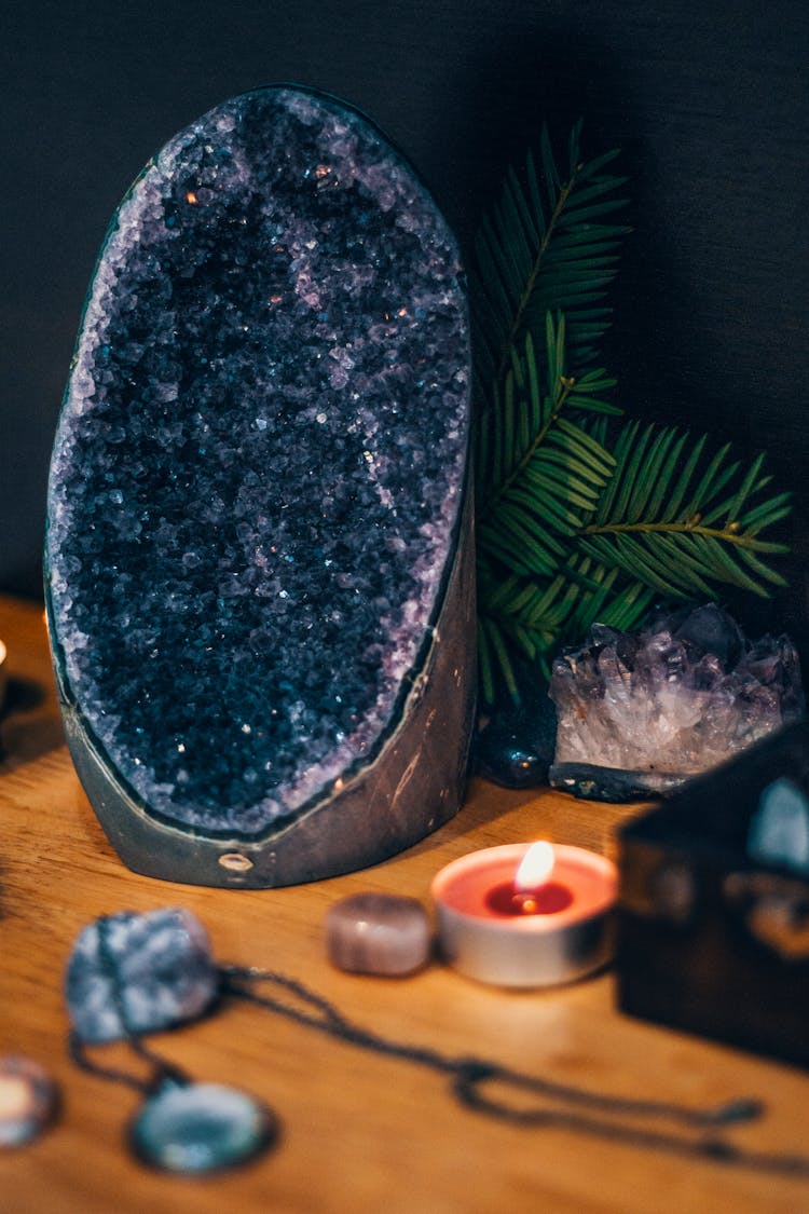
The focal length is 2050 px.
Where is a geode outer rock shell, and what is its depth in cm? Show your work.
Location: (270, 505)
Endpoints: (257, 882), (282, 86)
Apparent size = sqrt((282 - 257)**2 + (882 - 86)**2) = 796 px
True size ~ 19.0 cm
Distance from the camera = focal length * true size / apparent size = 2050 * 19.0 / 796 = 48.9 cm
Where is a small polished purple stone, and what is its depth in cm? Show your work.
Location: (379, 935)
Endpoints: (327, 930), (430, 939)
Apparent size = sqrt((430 - 327)**2 + (939 - 930)**2) = 103 px
True size ~ 2.2 cm
Distance from the camera = focal length * true size / apparent size = 2050 * 2.2 / 103 = 43.8 cm
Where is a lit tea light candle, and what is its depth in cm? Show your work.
Location: (526, 913)
Endpoints: (439, 918), (612, 909)
Apparent size = sqrt((612 - 439)**2 + (918 - 909)**2) = 173 px
True size ~ 3.6 cm
Distance from the camera = focal length * true size / apparent size = 2050 * 3.6 / 173 = 42.7 cm
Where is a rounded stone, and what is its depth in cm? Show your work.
Location: (202, 1128)
Endpoints: (129, 1133), (276, 1123)
Apparent size = sqrt((276 - 129)**2 + (1133 - 1123)**2) = 147 px
True size ~ 2.8 cm
Distance from the camera = focal length * true size / apparent size = 2050 * 2.8 / 147 = 39.0 cm
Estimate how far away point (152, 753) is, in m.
0.470
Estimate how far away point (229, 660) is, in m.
0.499
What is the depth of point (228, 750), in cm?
47.4
